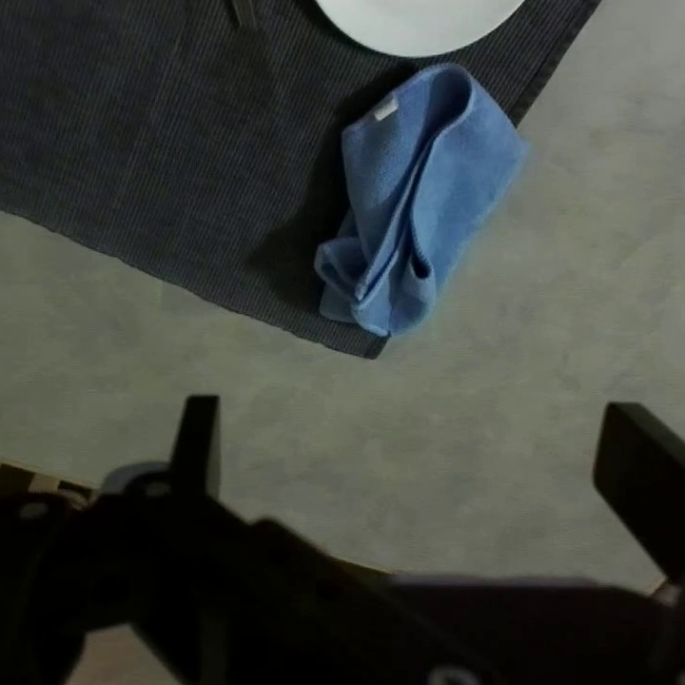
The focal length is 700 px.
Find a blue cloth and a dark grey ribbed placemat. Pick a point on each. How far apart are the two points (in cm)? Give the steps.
Blue cloth: at (435, 148), depth ≈ 40.3 cm
Dark grey ribbed placemat: at (130, 120), depth ≈ 44.4 cm
Difference in the image plane ≈ 18.7 cm
Depth difference = 44.4 - 40.3 = 4.1 cm
Total distance = sqrt(difference in the image plane^2 + depth difference^2) = sqrt(18.7^2 + 4.1^2) = 19.1 cm
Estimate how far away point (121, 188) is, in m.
0.467
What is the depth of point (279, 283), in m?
0.498
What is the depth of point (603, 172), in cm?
44.9
